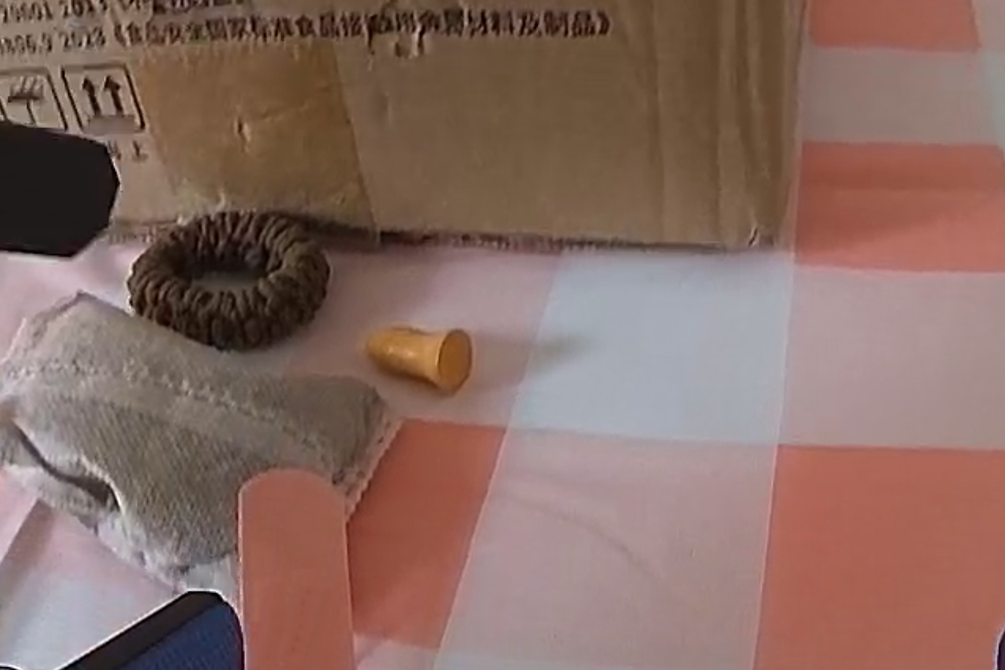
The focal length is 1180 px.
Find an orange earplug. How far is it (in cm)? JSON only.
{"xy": [425, 355], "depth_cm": 24.2}
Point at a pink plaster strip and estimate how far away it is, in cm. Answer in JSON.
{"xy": [298, 647], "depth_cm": 18.7}
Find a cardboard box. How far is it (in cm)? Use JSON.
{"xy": [508, 111], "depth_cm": 24.9}
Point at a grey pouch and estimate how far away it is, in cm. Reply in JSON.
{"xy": [177, 434], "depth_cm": 20.9}
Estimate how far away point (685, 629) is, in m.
0.198
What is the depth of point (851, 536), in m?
0.211
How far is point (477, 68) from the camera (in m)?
0.242
